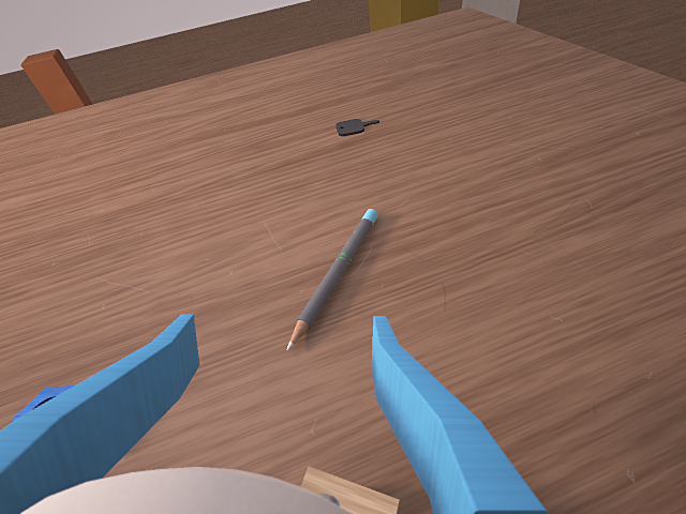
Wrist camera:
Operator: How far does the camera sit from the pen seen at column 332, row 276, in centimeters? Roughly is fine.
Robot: Roughly 25 cm.
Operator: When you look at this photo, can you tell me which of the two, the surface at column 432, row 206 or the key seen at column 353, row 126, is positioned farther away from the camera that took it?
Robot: The key seen at column 353, row 126 is further.
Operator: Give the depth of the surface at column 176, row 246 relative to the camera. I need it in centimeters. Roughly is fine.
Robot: Roughly 30 cm from the viewpoint.
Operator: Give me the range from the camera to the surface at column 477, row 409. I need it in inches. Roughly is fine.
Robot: Looks like 7 in.
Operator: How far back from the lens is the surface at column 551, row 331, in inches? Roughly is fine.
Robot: About 8 in.
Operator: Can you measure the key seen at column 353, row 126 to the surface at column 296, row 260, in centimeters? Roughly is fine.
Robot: Somewhere around 19 cm.
